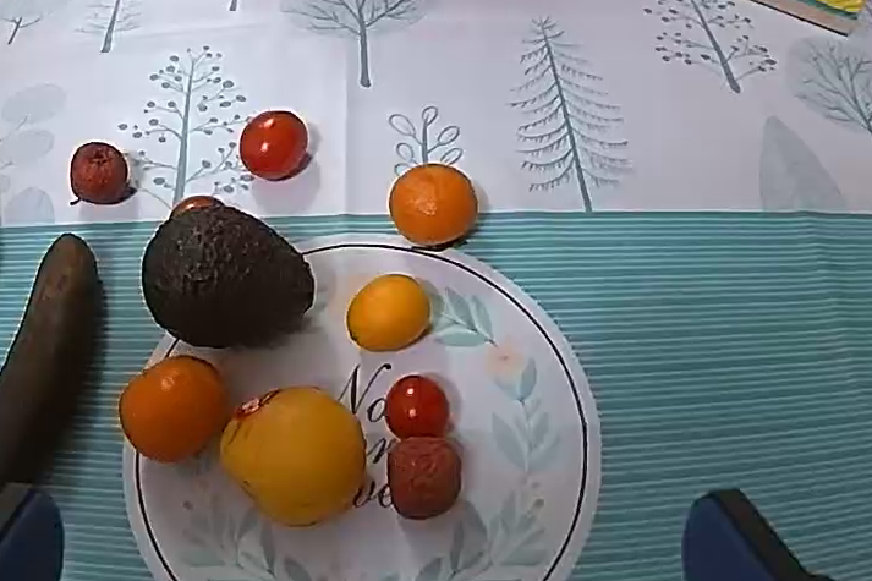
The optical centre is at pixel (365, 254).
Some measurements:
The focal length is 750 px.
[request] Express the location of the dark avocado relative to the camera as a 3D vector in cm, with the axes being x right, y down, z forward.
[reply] [-5.7, 0.0, 29.0]
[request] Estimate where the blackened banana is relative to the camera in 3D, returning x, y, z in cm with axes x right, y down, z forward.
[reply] [-14.2, 4.0, 29.1]
